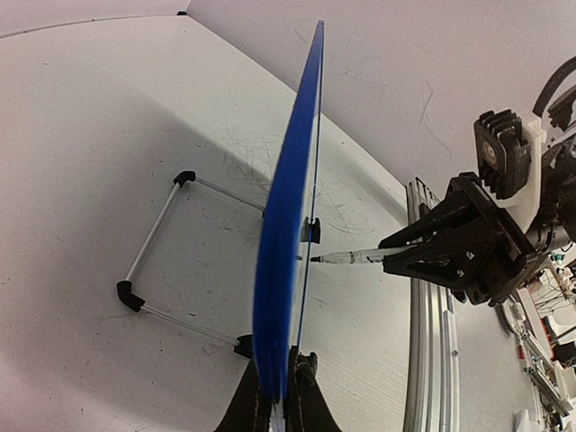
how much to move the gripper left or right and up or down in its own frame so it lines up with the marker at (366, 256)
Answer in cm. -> right by 5.9 cm; down by 3.0 cm
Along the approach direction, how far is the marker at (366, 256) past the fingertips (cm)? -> 11.1 cm
